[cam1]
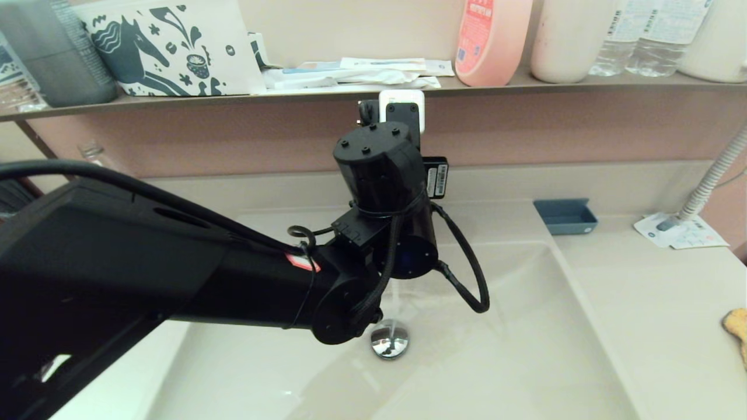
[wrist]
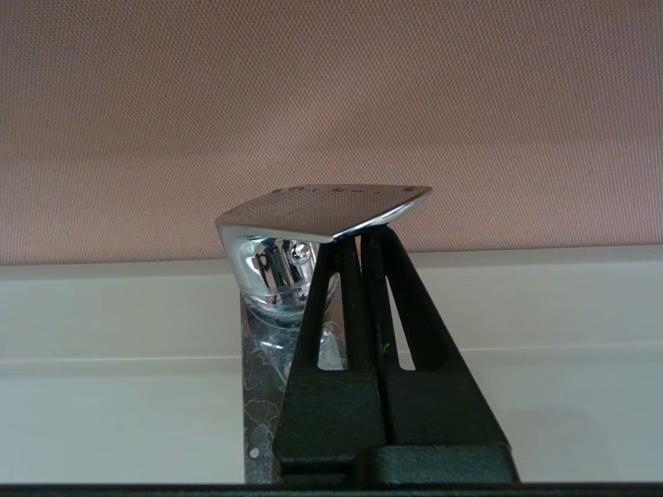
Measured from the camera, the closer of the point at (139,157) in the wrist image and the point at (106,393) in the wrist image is the point at (139,157) in the wrist image.
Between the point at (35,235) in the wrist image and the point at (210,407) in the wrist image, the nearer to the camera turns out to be the point at (35,235) in the wrist image.
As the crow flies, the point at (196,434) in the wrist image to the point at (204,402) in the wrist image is 0.02 m.
